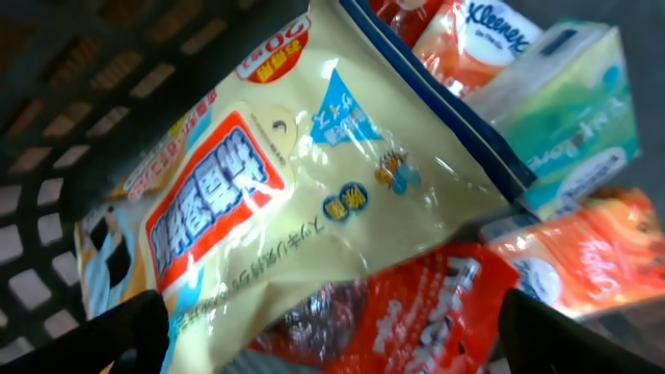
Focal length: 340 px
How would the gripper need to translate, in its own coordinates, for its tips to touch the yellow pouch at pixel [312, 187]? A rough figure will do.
left: 0.01 metres, then up: 0.02 metres, then forward: 0.05 metres
